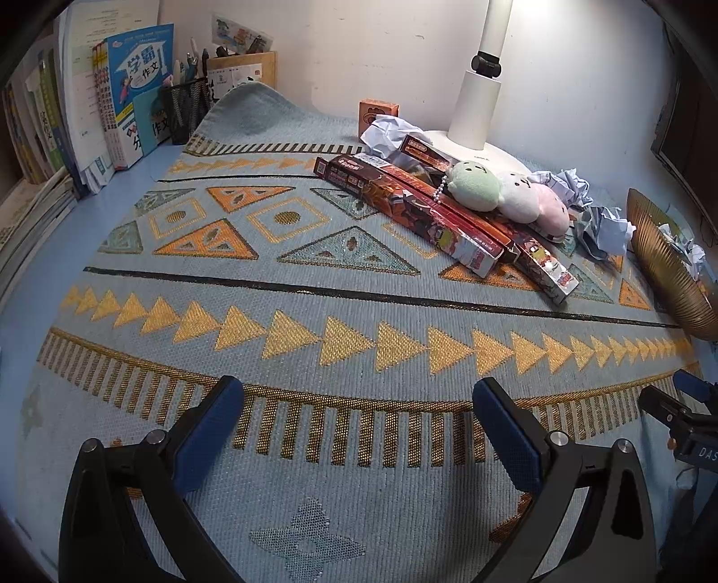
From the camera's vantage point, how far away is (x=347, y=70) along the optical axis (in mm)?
287

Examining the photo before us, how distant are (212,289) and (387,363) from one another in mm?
107

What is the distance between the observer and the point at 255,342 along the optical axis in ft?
0.424

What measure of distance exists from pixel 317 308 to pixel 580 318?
0.191m

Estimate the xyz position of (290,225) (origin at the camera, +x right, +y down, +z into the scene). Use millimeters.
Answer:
(-47, -52, 186)

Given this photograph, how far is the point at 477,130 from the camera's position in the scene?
0.877 feet

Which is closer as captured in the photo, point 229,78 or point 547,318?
point 547,318

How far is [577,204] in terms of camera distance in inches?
10.42

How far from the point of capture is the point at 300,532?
0.258ft

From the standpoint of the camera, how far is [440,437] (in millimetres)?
108

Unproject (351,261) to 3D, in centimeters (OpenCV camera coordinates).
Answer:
(-0.3, -2.3, 16.8)

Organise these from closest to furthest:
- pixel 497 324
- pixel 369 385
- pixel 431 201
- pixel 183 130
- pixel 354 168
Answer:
pixel 369 385 → pixel 497 324 → pixel 431 201 → pixel 354 168 → pixel 183 130

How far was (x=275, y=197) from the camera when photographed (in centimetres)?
20.6

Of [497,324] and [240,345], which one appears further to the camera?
[497,324]

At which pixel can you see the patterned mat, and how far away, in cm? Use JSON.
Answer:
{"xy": [314, 314], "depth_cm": 14.2}

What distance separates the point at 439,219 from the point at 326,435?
0.479 feet

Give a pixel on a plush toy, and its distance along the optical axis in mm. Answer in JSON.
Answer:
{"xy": [506, 197], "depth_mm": 170}

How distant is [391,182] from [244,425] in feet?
0.615

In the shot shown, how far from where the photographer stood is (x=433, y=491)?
0.302 feet
